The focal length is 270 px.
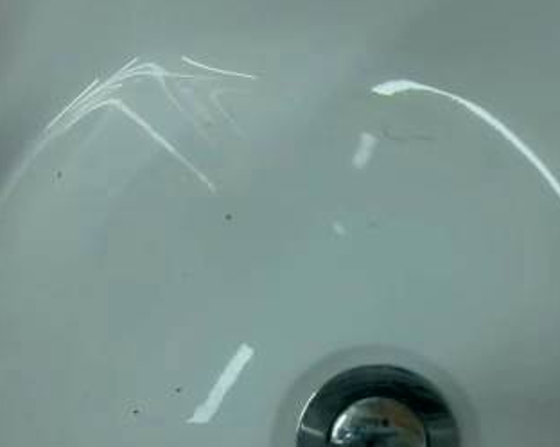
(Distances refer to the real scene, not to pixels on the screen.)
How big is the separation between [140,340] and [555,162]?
26.2 cm

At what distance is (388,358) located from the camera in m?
0.107

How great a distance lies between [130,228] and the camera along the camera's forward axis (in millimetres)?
193

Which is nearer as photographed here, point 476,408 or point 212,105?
point 476,408

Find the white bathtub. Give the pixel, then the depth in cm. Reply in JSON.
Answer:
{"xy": [510, 122], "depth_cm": 12.8}

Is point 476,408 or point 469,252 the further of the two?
point 469,252

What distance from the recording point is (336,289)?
0.126 meters

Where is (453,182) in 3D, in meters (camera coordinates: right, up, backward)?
(0.090, 0.027, -0.131)

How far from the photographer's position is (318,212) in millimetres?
149

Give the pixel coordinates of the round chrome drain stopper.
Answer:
[379, 411]

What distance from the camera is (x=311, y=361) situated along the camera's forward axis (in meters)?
0.115

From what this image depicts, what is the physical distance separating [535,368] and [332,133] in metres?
0.171

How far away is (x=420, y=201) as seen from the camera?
132 millimetres

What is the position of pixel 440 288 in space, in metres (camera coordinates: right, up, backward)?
(0.074, -0.027, -0.109)

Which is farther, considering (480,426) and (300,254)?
(300,254)

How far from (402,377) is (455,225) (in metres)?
0.083

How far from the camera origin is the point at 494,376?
3.18 inches

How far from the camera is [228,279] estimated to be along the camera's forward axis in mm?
148

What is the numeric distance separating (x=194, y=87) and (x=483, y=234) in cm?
24.0
